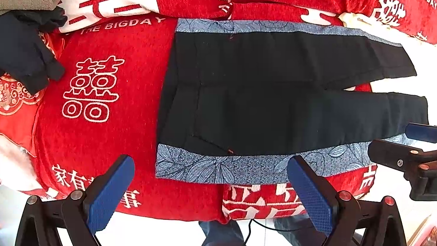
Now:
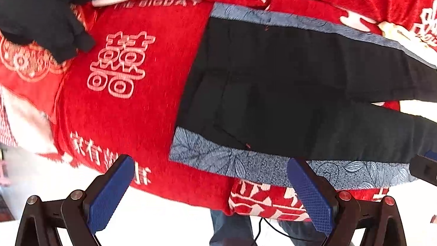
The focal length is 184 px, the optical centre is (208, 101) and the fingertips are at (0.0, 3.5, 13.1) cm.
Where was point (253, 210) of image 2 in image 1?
[248, 213]
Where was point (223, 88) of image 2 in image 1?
[196, 100]
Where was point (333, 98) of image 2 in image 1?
[305, 91]
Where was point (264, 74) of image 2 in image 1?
[234, 80]
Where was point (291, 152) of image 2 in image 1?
[274, 148]
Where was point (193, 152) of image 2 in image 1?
[178, 166]
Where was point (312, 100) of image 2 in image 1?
[285, 96]
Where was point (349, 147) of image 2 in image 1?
[329, 134]
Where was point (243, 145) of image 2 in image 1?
[225, 151]
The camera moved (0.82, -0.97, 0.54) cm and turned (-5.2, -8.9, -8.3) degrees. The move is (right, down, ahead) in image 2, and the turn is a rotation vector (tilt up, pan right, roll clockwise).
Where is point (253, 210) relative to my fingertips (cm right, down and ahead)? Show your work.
In image 1: (248, 213)
Lens distortion: too large to triangulate
Depth by eye ≈ 29.8 cm
Right of the camera ≈ 8.5 cm
Down from the camera ≈ 20.5 cm
From the fingertips = (right, down, depth) − fingertips = (8.5, 20.5, 29.8) − (0.0, 3.5, 13.1) = (8.5, 17.0, 16.7) cm
Would the fingertips close on that exact spot? no
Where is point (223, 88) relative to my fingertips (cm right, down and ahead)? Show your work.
In image 1: (196, 100)
Lens distortion: small
Without the rotation = (196, 100) rotated by (5.2, 8.9, 8.3) degrees = (226, 84)
Disparity in y = 84 − 88 = -4 px, too small to triangulate
Depth by eye ≈ 34.6 cm
Right of the camera = (x − centre x) × depth ÷ focal length = (223 − 208) × 34.6 ÷ 184 = 2.8 cm
Down from the camera = (y − centre y) × depth ÷ focal length = (88 − 101) × 34.6 ÷ 184 = -2.4 cm
From the fingertips = (right, down, depth) − fingertips = (2.8, -2.4, 34.6) − (0.0, 3.5, 13.1) = (2.8, -5.9, 21.5) cm
Would the fingertips close on that exact spot? no
